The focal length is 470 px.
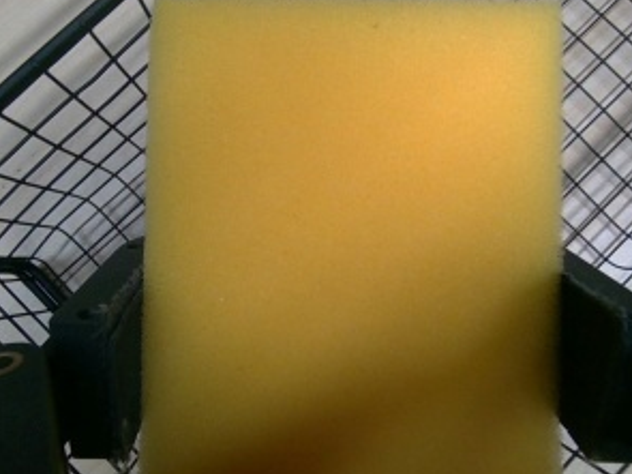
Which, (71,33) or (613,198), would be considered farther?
(613,198)

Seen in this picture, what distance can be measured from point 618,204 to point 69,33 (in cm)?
18.2

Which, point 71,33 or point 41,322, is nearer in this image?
point 71,33

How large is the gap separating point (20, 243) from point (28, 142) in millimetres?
42

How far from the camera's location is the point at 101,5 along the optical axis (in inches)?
3.67

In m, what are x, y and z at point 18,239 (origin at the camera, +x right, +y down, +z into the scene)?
(-0.105, 0.001, 0.159)

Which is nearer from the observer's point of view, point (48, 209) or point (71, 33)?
point (71, 33)

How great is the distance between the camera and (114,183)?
16.2 cm

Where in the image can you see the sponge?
[352,239]

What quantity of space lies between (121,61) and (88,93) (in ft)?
0.054

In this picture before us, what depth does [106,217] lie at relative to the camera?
0.161m

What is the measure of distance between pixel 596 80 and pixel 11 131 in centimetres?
21.5

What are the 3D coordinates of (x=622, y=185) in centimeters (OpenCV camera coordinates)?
(11.2, -1.9, 17.4)

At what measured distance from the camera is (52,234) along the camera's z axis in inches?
6.29

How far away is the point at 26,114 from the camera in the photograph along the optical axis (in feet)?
0.533

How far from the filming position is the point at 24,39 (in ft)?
0.542

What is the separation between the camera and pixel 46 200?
16.0cm

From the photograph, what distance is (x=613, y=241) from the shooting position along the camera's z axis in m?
0.172
